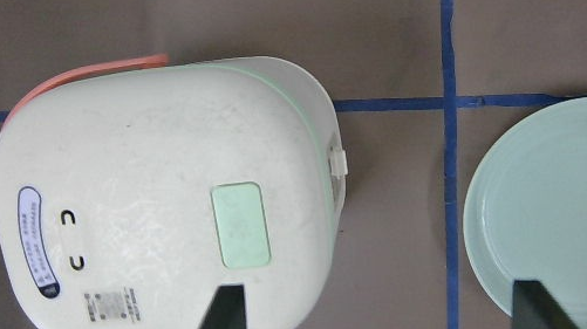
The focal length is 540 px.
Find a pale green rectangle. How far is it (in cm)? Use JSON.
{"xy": [238, 206], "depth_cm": 27.9}
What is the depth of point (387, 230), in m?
0.47
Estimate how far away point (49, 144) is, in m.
0.28
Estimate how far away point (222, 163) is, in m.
0.28
